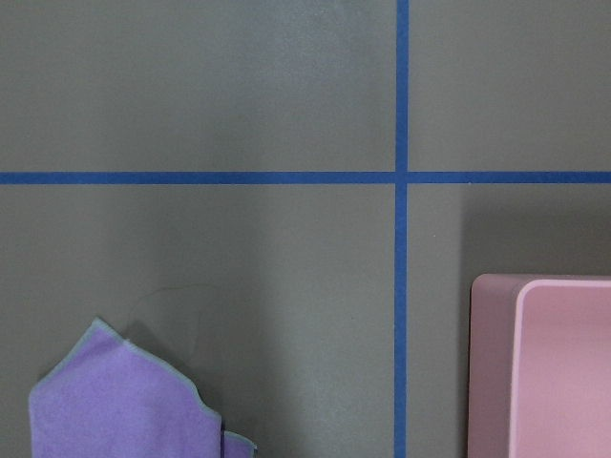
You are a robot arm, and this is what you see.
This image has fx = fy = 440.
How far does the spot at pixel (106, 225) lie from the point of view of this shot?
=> Approx. 36.9 cm.
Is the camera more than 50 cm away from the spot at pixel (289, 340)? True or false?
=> False.
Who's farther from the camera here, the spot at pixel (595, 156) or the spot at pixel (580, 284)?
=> The spot at pixel (595, 156).
